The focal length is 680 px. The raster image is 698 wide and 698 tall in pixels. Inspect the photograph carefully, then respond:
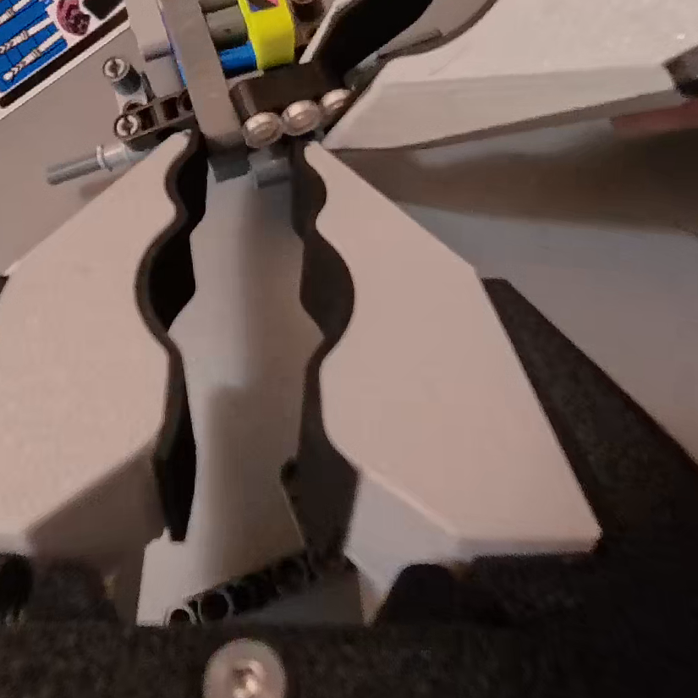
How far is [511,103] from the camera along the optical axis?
0.344 feet

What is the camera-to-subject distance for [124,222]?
0.329 ft

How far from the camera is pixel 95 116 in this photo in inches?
6.79

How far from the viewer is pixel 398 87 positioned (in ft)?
0.368

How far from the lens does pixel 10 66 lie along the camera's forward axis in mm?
178

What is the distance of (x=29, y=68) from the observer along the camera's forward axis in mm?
178

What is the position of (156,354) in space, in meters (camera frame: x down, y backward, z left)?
(0.000, -0.082, 0.024)

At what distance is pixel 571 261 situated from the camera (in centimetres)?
15.5

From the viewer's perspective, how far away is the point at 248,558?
0.152 m

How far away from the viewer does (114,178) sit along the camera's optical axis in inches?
6.67
